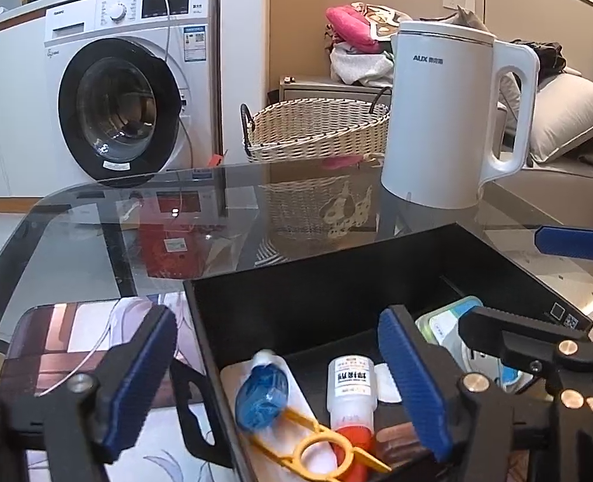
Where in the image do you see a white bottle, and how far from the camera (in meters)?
(352,389), 0.176 meters

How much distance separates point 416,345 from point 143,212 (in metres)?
0.389

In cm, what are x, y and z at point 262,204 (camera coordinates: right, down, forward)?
(-4.1, -4.5, 43.7)

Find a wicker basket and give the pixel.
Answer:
[317, 129]

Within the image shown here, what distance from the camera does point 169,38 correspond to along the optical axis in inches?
35.07

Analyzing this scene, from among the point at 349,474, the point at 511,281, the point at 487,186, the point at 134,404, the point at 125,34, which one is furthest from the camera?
the point at 125,34

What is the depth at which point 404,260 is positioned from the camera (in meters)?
0.214

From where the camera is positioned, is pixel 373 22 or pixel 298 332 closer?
pixel 298 332

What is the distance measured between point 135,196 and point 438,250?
1.277 feet

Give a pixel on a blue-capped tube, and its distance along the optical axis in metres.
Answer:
(260, 398), 0.158 metres

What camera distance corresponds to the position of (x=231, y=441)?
0.317ft

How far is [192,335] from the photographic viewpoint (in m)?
0.232

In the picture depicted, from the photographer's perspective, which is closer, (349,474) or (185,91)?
(349,474)

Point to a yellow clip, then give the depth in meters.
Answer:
(317, 456), 0.153 meters

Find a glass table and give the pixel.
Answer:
[76, 249]

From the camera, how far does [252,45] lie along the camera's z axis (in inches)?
38.06

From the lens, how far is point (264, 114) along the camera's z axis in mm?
1024

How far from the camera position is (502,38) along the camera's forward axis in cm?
136.7

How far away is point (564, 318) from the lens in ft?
0.491

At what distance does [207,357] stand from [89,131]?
1176mm

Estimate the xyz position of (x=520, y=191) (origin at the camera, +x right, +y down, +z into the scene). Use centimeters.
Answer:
(70.4, -14.2, 96.0)

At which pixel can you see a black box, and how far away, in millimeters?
(340,295), 207 millimeters

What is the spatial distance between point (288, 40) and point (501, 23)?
108.9 cm
